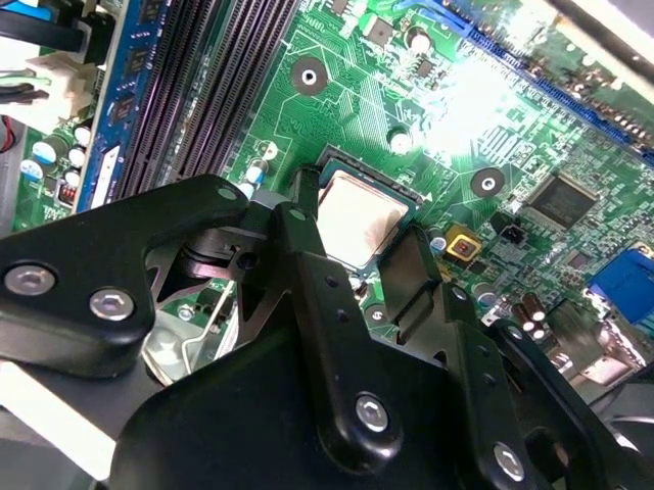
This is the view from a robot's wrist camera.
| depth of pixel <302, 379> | 2.8 in |
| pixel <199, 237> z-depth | 4.0 in |
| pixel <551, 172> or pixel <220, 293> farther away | pixel <220, 293> |
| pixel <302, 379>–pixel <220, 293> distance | 4.6 in |
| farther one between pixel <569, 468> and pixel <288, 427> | pixel <569, 468> |
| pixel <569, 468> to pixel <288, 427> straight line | 2.8 in |
